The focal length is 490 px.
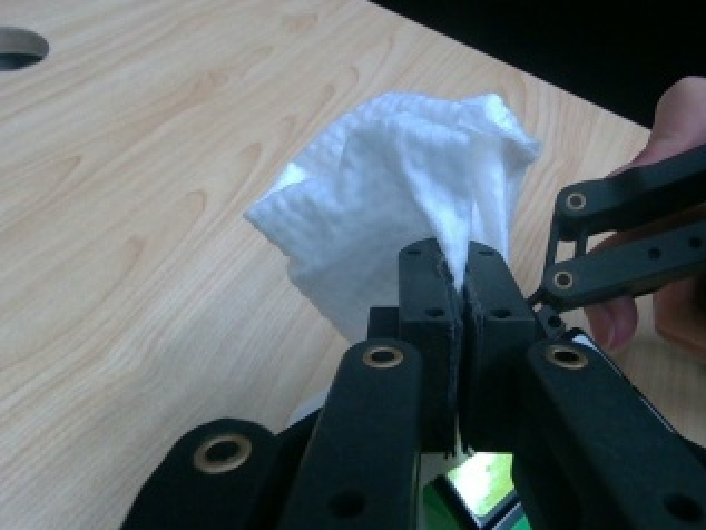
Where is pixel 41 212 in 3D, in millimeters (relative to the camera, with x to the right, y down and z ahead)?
(-145, -25, 241)

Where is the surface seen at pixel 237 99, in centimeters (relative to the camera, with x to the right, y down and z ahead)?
(-7.2, -10.5, 31.5)

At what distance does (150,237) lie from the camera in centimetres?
24.0

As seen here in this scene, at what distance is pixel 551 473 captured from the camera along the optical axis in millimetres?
65

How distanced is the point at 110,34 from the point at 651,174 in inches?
13.77

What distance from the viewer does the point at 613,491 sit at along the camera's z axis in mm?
46

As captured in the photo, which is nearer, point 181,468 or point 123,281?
point 181,468

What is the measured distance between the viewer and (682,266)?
111 mm

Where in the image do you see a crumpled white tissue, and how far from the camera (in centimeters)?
(397, 208), 10.6 centimeters

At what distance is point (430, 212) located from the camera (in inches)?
3.80

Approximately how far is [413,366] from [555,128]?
341 mm

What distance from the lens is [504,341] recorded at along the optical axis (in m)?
0.075

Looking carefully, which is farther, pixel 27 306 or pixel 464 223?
pixel 27 306

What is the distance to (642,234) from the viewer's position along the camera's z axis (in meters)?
0.137

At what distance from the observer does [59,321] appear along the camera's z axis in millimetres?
208

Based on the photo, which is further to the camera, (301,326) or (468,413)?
(301,326)

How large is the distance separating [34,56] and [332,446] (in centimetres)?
36.5

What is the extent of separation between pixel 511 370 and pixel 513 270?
195 mm
